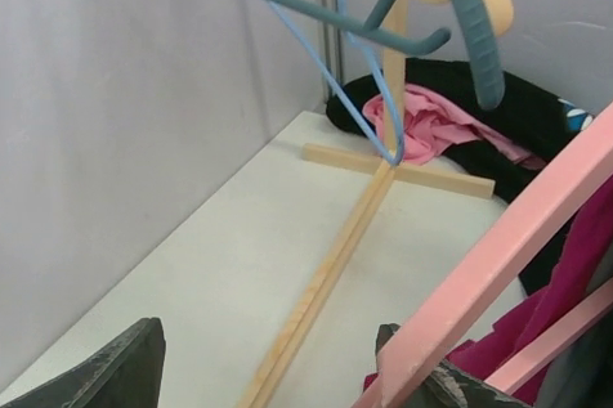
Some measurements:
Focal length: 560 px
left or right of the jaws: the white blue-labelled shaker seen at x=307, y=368 no white blue-labelled shaker in this image
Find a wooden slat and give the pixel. x=303, y=315
